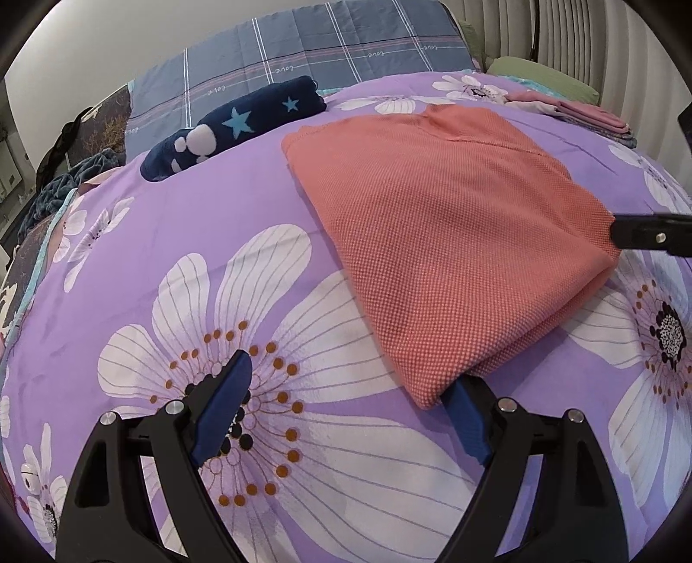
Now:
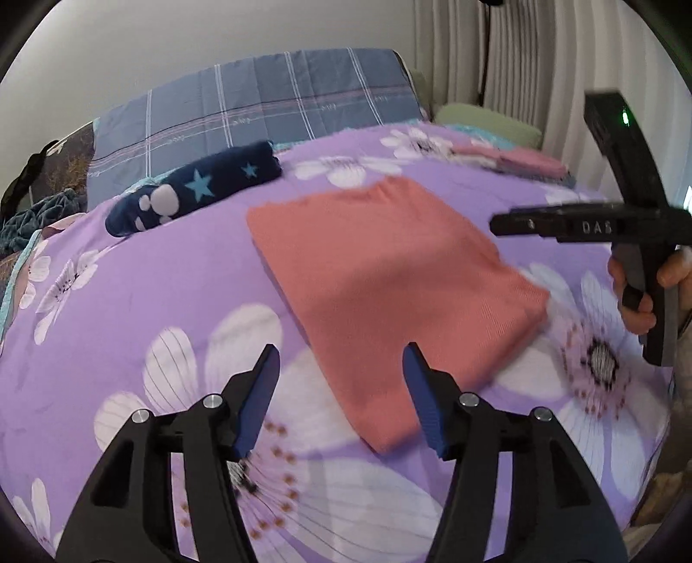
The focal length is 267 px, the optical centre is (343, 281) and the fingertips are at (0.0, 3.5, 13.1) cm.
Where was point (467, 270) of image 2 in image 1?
[533, 200]
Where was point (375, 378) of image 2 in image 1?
[419, 308]
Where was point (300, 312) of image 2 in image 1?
[333, 231]
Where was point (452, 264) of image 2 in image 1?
[516, 191]
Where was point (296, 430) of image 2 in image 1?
[310, 368]
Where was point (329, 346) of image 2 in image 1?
[365, 264]
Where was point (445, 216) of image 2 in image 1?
[509, 140]
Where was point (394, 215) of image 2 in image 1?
[448, 135]
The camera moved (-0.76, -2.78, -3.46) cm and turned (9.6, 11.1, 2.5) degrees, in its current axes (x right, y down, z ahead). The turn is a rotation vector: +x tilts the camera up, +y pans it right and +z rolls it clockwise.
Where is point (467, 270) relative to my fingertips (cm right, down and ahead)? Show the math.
In image 1: (533, 200)
Lens distortion: too large to triangulate
Depth: about 21.5 cm
Right of the camera: about 10.9 cm
Down from the camera: about -0.9 cm
From the fingertips = (right, down, depth) - fingertips = (10.9, -0.9, 21.5) - (0.0, 3.5, 13.1) = (10.9, -4.4, 8.4) cm
Between the fingers? no
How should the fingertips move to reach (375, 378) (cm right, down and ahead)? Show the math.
In image 1: (419, 308)
Lens distortion: too large to triangulate
Depth: about 16.1 cm
Right of the camera: about 2.0 cm
Down from the camera: about 6.2 cm
From the fingertips = (right, down, depth) - fingertips = (2.0, 6.2, 16.1) - (0.0, 3.5, 13.1) = (2.0, 2.7, 3.0) cm
Between the fingers? no
